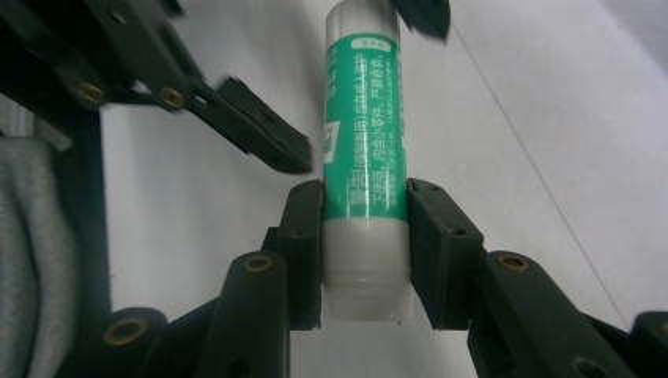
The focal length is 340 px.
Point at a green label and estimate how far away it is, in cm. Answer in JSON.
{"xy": [364, 155], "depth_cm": 7.9}
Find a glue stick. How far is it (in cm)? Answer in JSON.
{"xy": [364, 224], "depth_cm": 7.6}
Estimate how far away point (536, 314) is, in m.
0.053
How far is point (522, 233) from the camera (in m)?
0.131
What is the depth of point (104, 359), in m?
0.049
